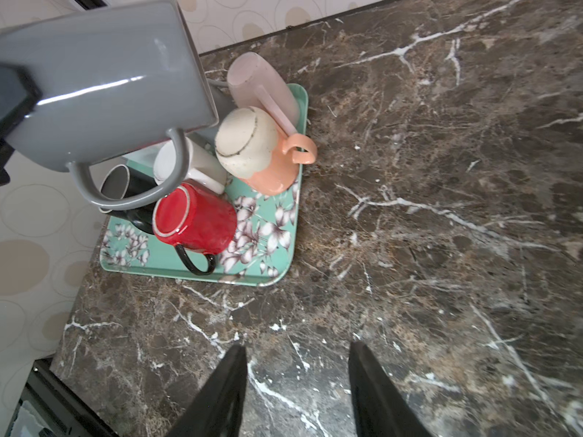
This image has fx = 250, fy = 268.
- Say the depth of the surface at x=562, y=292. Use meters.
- about 0.209 metres
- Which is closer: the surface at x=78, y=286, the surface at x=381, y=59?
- the surface at x=381, y=59
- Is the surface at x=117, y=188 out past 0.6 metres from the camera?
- no
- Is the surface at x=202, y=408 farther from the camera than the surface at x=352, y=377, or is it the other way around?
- the surface at x=352, y=377
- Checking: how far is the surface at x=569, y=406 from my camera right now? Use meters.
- about 0.191 metres
